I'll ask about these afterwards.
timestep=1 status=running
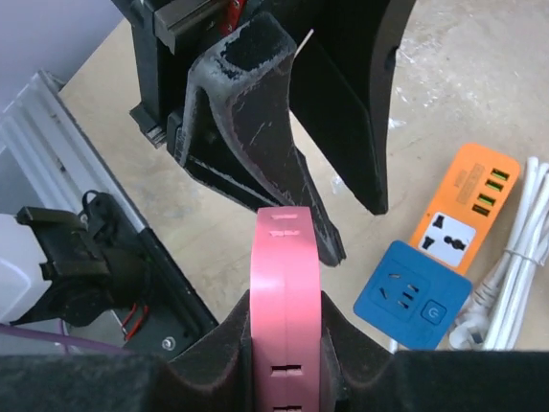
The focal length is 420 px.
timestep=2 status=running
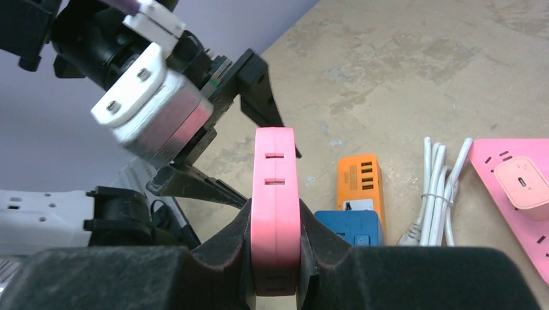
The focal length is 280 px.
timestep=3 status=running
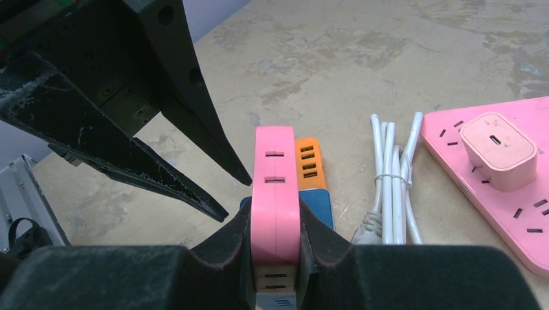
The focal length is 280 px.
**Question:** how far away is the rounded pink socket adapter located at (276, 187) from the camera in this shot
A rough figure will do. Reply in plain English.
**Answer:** In camera coordinates, the rounded pink socket adapter located at (276, 187) has a depth of 101 millimeters.

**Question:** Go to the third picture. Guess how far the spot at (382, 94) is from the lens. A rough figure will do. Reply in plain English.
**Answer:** The z-distance from the camera to the spot at (382, 94) is 339 millimeters.

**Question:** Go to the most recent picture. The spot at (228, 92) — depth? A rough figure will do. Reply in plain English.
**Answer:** From the lens, the spot at (228, 92) is about 430 millimeters away.

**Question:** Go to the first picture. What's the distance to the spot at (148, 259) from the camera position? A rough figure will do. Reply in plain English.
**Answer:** Along the camera's viewing axis, the spot at (148, 259) is 438 millimeters out.

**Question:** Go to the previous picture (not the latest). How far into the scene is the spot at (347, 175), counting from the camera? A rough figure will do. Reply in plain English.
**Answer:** The spot at (347, 175) has a depth from the camera of 344 millimeters.

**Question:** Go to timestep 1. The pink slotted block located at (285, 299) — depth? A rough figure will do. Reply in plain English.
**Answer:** The distance from the camera to the pink slotted block located at (285, 299) comes out to 95 millimeters.

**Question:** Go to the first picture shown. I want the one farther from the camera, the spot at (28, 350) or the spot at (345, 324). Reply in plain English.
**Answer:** When the spot at (28, 350) and the spot at (345, 324) are compared by camera distance, the farther is the spot at (28, 350).

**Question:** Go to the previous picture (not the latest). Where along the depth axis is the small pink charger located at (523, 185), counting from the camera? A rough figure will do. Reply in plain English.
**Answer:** The distance from the camera to the small pink charger located at (523, 185) is 218 millimeters.

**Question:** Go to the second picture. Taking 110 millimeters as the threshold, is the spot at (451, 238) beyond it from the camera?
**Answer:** yes

